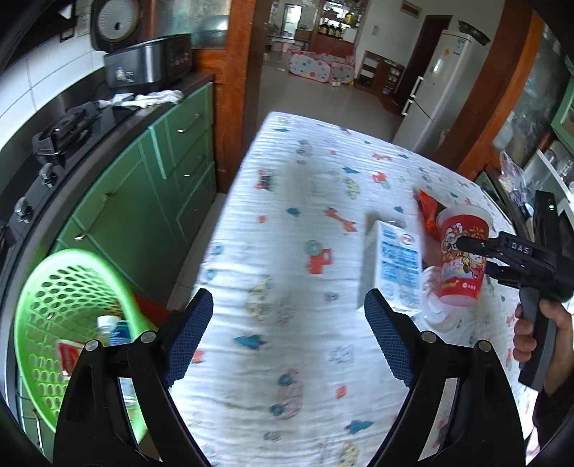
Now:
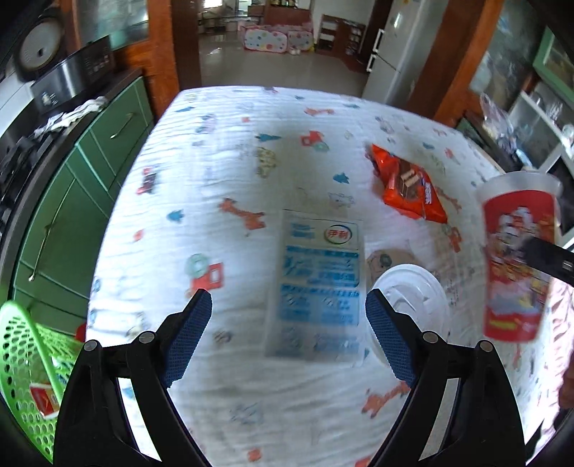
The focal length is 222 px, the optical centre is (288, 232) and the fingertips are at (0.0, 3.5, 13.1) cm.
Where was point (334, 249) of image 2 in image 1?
[406, 247]
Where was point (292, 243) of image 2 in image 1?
[384, 240]
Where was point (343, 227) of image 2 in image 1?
[409, 236]
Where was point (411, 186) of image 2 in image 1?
[444, 221]
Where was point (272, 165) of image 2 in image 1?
[357, 191]
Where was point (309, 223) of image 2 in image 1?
[391, 230]
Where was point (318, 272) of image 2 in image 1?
[398, 258]
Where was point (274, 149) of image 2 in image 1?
[356, 180]
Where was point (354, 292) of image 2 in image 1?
[416, 271]
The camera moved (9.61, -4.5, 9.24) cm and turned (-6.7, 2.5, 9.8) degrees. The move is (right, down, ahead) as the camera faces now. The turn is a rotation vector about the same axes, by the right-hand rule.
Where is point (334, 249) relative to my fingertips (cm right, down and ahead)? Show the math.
Same point in image 1: (406, 247)
Lens distortion: too large to triangulate
Depth by eye ≈ 15.1 cm
Right of the camera = (x − centre x) × depth ÷ focal length = (334 − 288) × 15.1 ÷ 222 = 3.1 cm
Down from the camera = (y − centre y) × depth ÷ focal length = (249 − 232) × 15.1 ÷ 222 = 1.2 cm
From the fingertips = (right, down, depth) − fingertips = (3.1, 1.2, 15.1) − (0.0, 3.5, 13.1) = (3.1, -2.3, 2.0) cm
Is that point where the fingertips would close? no
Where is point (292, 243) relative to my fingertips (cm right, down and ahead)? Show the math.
Same point in image 1: (384, 240)
Lens distortion: too large to triangulate
Depth by eye ≈ 15.1 cm
Right of the camera = (x − centre x) × depth ÷ focal length = (292 − 288) × 15.1 ÷ 222 = 0.3 cm
Down from the camera = (y − centre y) × depth ÷ focal length = (243 − 232) × 15.1 ÷ 222 = 0.7 cm
From the fingertips = (right, down, depth) − fingertips = (0.3, 0.7, 15.1) − (0.0, 3.5, 13.1) = (0.3, -2.8, 2.0) cm
Is that point where the fingertips would close? no
